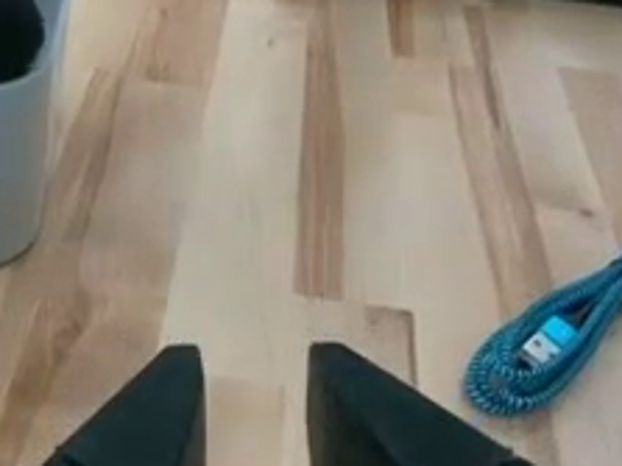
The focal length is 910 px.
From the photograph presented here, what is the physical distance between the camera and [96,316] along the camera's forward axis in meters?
0.302

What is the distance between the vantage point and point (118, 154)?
369mm

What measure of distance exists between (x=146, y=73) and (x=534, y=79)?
0.631 feet

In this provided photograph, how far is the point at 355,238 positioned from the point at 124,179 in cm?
9.5

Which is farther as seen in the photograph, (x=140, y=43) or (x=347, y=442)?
(x=140, y=43)

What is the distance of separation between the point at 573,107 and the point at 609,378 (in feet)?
0.559

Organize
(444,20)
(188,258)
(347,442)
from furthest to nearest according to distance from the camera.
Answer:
(444,20) → (188,258) → (347,442)

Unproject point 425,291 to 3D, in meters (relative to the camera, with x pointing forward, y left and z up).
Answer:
(0.340, -0.040, -0.021)

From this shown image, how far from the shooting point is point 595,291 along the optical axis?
33.8 centimetres

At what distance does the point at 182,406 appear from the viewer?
8.6 centimetres

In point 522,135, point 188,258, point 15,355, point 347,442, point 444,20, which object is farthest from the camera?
point 444,20

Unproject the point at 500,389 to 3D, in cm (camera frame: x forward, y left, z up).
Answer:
(30.3, -5.9, -5.0)

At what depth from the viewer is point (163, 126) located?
0.389 metres

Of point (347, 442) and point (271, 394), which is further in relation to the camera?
point (271, 394)

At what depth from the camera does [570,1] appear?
0.538 meters

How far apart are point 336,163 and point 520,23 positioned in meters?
0.177

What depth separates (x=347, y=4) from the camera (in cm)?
49.8

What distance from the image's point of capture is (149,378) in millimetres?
94

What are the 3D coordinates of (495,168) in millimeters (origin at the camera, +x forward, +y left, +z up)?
(405, -77, 28)

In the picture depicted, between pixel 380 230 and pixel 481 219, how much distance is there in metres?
0.044

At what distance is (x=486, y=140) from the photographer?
1.379 ft

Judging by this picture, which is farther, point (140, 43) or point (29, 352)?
point (140, 43)

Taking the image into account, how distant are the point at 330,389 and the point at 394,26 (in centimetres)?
41.3
